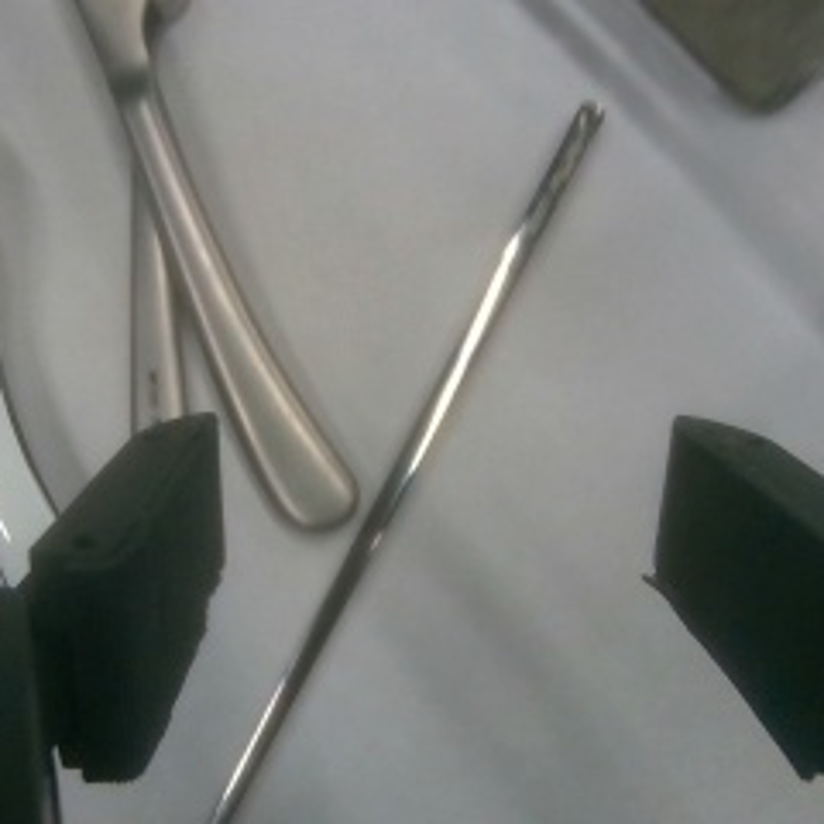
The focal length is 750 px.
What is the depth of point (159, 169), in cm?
17.7
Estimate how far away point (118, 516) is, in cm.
7.3
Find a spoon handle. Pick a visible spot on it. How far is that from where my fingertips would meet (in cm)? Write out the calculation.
Where the fingertips would meet: at (432, 455), depth ≈ 11.2 cm
Spoon handle: at (296, 461), depth ≈ 16.4 cm
Forward = object depth - fingertip depth = 16.4 - 11.2 = 5.2 cm
Right of the fingertips ≈ -2.6 cm
Down from the fingertips ≈ 0.4 cm
Straight-line distance = sqrt(forward^2 + right^2 + down^2) = sqrt(5.2^2 + (-2.6)^2 + 0.4^2) = 5.8 cm
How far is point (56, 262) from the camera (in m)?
0.178
